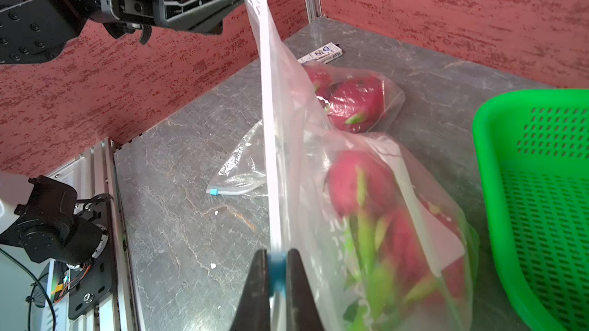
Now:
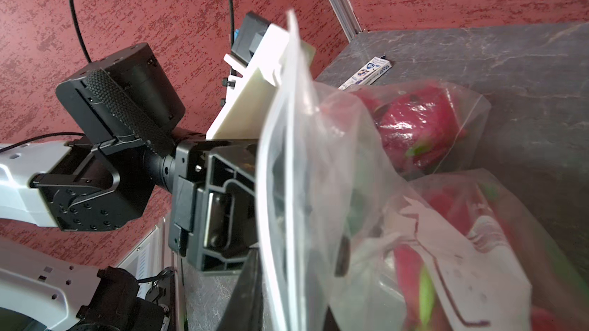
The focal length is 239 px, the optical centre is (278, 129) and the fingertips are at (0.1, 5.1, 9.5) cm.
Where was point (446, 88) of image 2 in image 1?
[383, 80]
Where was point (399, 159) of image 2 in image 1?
[341, 123]
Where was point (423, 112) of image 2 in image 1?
[365, 93]
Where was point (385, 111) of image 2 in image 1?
[339, 87]
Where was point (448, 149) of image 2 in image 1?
[373, 123]
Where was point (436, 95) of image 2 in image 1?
[375, 83]
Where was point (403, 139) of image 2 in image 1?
[347, 110]
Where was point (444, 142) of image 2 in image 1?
[372, 118]
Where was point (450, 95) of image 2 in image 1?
[384, 85]
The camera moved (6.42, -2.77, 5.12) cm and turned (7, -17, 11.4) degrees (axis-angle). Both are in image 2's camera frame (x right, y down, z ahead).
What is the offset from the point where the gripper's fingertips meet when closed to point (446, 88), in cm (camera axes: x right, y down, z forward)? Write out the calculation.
Same point in image 1: (383, 80)
Lens distortion: small
With the camera's turn undone = (383, 80) rotated by (-7, 17, -11.4) degrees = (467, 73)
Shift in x = 467 - 446 = 21 px
Pixels from centre = 467 - 278 = 189 px
Depth = (focal length * move right - pixels from centre * move ahead) / shift = (239 * 6.42 - 189 * 5.12) / 21 = (1534.38 - 967.68) / 21 = 566.7 / 21 = 27.0 cm
Right of the camera ~ 18.9 cm
Down from the camera ~ -4.3 cm
From the fingertips = (right, down, depth) - fingertips = (18.9, -4.3, 27.0) - (0.1, 5.1, 9.5) = (18.8, -9.4, 17.5) cm
Would closing now pinch that exact spot? no
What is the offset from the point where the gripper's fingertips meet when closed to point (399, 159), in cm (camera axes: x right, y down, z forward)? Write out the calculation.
Same point in image 1: (341, 123)
Lens distortion: small
With the camera's turn undone = (341, 123) rotated by (-7, 17, -11.4) degrees = (426, 132)
Shift in x = 426 - 399 = 27 px
Pixels from centre = 426 - 278 = 148 px
Depth = (focal length * move right - pixels from centre * move ahead) / shift = (239 * 6.42 - 148 * 5.12) / 27 = (1534.38 - 757.76) / 27 = 776.62 / 27 = 28.8 cm
Right of the camera ~ 14.5 cm
Down from the camera ~ 3.3 cm
From the fingertips = (right, down, depth) - fingertips = (14.5, 3.3, 28.8) - (0.1, 5.1, 9.5) = (14.4, -1.8, 19.3) cm
Would closing now pinch that exact spot? no
